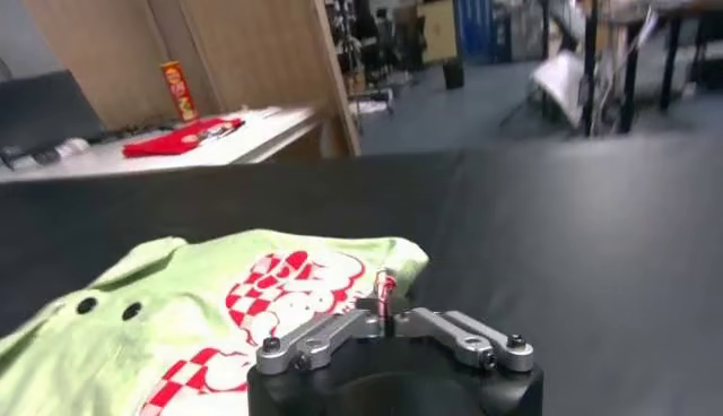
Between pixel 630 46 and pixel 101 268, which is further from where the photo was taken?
pixel 630 46

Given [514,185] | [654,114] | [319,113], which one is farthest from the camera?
[654,114]

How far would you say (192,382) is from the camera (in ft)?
0.648

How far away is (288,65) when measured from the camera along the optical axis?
1406 mm

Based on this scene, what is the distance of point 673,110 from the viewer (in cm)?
234.3

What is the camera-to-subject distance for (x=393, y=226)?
343 mm

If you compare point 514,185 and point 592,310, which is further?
point 514,185

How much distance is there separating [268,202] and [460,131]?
111.24 inches

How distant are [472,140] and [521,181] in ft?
8.474

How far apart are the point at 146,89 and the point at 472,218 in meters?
1.845

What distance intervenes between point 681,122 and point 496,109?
4.657 feet

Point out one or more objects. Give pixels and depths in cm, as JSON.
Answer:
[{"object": "dotted fabric", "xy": [216, 311], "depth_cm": 24.4}]

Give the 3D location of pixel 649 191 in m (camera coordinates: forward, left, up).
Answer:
(0.290, -0.225, 0.018)

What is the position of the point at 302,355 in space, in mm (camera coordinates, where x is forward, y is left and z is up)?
(149, 25, -57)

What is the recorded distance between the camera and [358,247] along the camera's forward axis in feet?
0.943

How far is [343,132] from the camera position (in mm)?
1211

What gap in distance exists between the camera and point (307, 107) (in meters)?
1.081

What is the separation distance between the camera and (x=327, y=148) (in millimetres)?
1240
